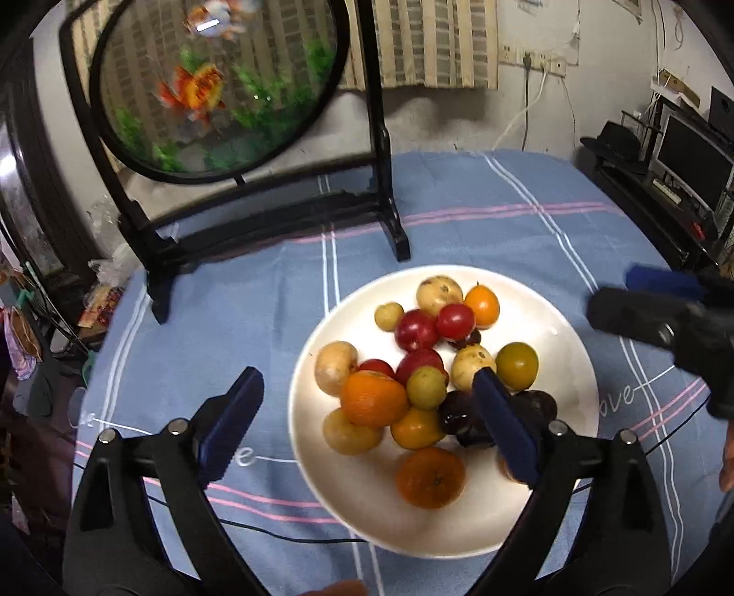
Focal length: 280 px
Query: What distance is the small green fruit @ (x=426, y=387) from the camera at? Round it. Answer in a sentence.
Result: It's about 17cm away.
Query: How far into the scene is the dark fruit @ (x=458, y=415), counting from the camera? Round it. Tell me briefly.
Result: Close to 16cm.
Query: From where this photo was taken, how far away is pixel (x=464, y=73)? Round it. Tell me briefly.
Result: About 63cm from the camera.
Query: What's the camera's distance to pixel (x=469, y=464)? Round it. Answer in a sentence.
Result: It's roughly 18cm from the lens.
